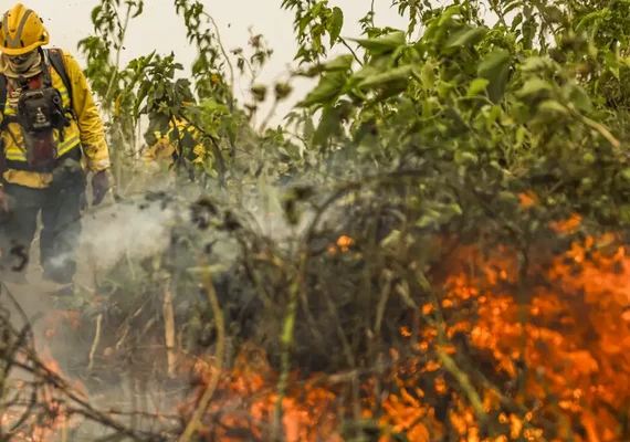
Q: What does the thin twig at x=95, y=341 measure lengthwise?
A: 0.23 m
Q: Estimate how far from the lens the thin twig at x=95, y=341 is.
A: 4.99 m
